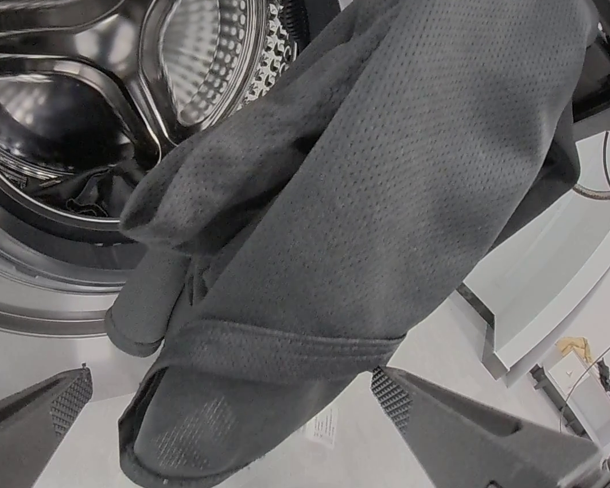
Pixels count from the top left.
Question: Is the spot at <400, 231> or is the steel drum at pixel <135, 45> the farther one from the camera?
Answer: the steel drum at pixel <135, 45>

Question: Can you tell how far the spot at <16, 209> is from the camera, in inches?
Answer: around 6.5 inches

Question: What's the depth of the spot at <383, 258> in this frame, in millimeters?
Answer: around 80 millimeters

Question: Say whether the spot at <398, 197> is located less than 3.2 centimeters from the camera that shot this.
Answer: no

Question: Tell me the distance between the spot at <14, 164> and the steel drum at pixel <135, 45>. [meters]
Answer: around 0.268 meters

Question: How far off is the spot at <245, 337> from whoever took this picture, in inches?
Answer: around 3.0 inches

